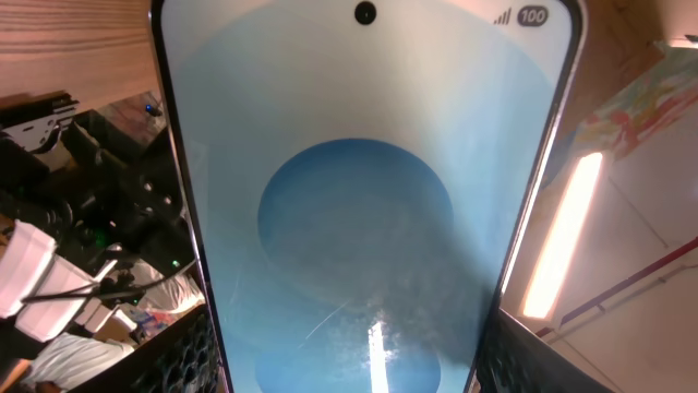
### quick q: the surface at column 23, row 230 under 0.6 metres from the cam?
Yep

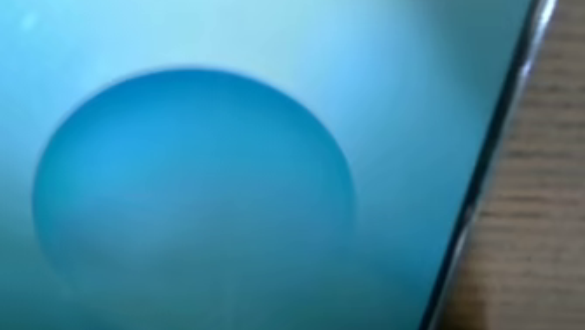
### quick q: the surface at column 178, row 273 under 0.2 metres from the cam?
Yep

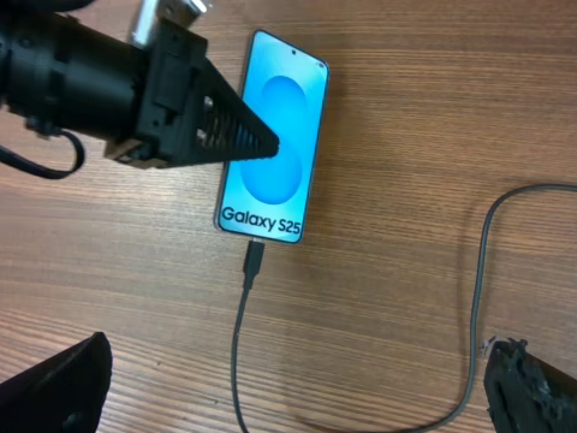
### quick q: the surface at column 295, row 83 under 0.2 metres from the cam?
Nope

